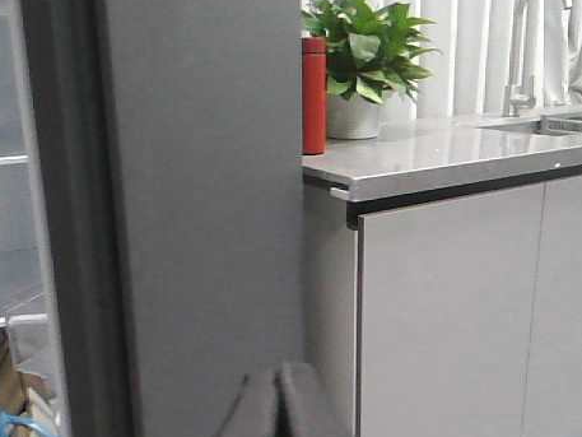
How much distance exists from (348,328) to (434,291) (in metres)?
0.206

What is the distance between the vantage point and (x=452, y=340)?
1.311 meters

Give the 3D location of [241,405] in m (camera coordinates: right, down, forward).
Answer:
(-0.007, 0.028, 0.093)

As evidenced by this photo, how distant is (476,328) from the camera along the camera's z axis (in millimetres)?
1351

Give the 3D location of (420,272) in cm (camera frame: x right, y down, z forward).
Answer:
(25.0, 10.3, 121.5)

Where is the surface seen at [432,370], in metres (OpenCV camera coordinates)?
(0.290, 0.311, 1.292)

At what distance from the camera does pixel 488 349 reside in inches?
54.65

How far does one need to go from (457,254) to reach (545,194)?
27.3 cm

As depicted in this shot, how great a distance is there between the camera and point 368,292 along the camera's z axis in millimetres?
1145

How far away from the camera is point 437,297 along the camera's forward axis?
1.257 m

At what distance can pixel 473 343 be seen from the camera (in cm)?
135.4

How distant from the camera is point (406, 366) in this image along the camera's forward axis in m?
1.245

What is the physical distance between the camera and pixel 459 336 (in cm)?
131.9

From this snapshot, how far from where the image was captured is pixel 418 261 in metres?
1.207
